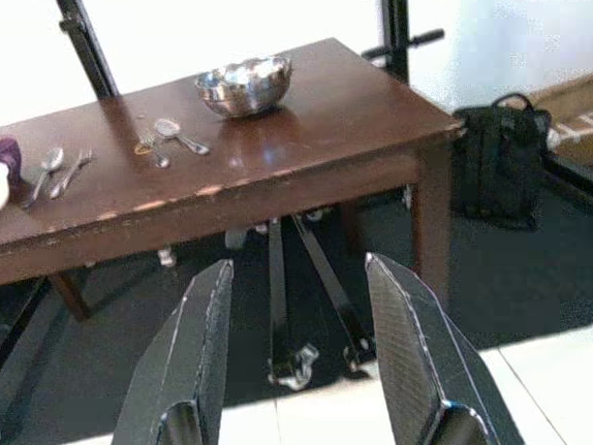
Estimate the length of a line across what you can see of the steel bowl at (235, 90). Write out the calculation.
Real span ≈ 13.5 cm
Opposite edges: (203, 98), (289, 77)
Span in the image = √((289 − 203)² + (98 − 77)²) = 89 px
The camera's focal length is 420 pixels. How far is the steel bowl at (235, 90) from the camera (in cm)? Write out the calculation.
Depth = focal length × real span / span in the image = 420 × 13.5 / 89 = 63.7 cm
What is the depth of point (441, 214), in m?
0.530
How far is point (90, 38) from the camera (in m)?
1.079
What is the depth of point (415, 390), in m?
0.077
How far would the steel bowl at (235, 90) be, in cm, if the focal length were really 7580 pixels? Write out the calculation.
Depth = focal length × real span / span in the image = 7580 × 13.5 / 89 = 1149.8 cm
